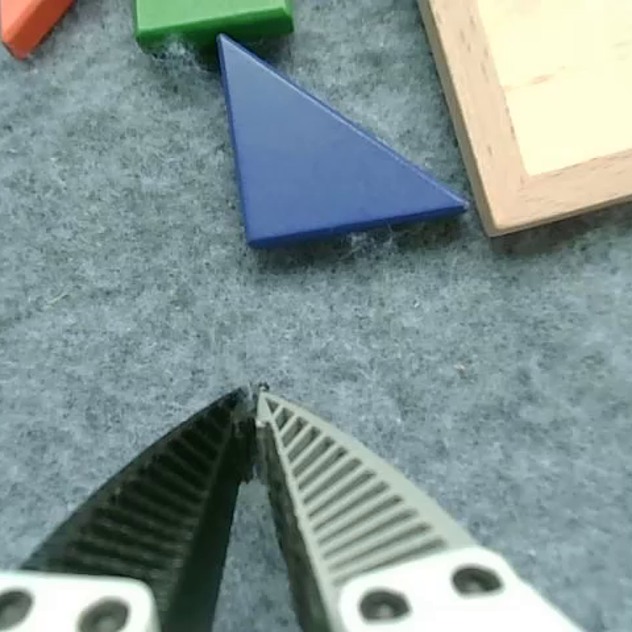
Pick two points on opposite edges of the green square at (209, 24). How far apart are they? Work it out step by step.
Actual size ≈ 3.4 cm
Endpoints: (136, 24), (292, 24)
Size in the image = 292 - 136 = 156 px
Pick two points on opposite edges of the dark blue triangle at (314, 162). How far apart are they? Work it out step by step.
Actual size ≈ 3.3 cm
Endpoints: (258, 245), (345, 118)
Size in the image = sqrt((345 - 258)^2 + (245 - 118)^2) = 154 px
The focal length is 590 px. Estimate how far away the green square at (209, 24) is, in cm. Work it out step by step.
Depth = focal length * actual size / size in the image = 590 * 3.4 / 156 = 12.9 cm
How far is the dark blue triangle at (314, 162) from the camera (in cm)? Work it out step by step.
Depth = focal length * actual size / size in the image = 590 * 3.3 / 154 = 12.6 cm
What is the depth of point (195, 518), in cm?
9.3
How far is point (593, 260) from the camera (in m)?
0.129
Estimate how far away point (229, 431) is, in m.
0.115
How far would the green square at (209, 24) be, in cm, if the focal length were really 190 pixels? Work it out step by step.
Depth = focal length * actual size / size in the image = 190 * 3.4 / 156 = 4.1 cm
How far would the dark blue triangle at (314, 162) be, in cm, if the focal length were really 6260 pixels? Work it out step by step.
Depth = focal length * actual size / size in the image = 6260 * 3.3 / 154 = 134.1 cm
